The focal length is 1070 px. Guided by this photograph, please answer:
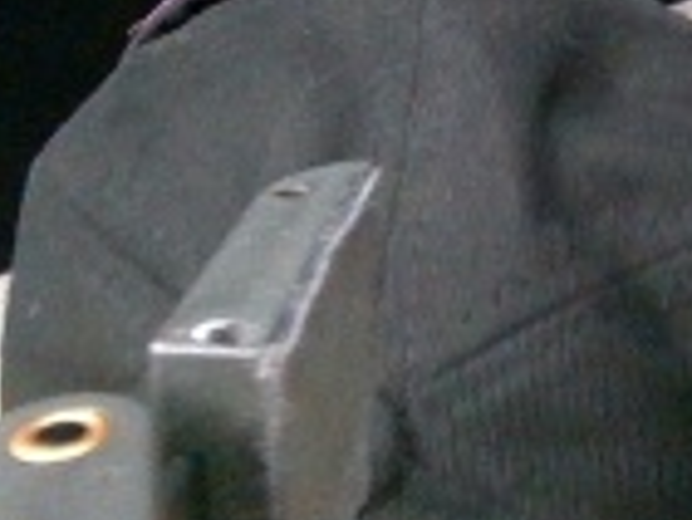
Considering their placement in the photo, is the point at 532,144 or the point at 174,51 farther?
the point at 174,51

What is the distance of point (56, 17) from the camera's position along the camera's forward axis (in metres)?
1.096

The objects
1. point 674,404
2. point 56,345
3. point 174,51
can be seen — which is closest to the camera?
point 674,404

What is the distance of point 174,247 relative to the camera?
0.510ft

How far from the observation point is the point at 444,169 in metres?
0.145

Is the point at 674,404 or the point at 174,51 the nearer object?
the point at 674,404

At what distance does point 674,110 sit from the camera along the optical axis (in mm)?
163

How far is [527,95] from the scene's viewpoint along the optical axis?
0.497 ft

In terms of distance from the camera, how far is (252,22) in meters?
0.183

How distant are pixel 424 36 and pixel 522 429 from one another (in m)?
0.062

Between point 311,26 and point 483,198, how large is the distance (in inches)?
1.92

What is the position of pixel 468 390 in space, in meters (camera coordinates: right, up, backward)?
(0.016, -0.016, -0.133)

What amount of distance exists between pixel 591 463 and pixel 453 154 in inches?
1.76

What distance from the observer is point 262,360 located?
73mm

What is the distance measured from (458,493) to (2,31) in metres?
1.057

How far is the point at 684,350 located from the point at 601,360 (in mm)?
17

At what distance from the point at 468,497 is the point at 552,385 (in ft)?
0.056

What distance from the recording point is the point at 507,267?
0.450 feet

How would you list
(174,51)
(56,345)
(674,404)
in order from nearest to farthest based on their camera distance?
(674,404) < (56,345) < (174,51)

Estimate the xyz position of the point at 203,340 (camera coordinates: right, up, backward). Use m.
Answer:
(-0.009, -0.005, -0.075)

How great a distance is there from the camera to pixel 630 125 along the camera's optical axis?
0.518ft

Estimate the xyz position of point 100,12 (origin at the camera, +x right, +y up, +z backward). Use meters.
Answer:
(-0.241, 0.250, -1.102)
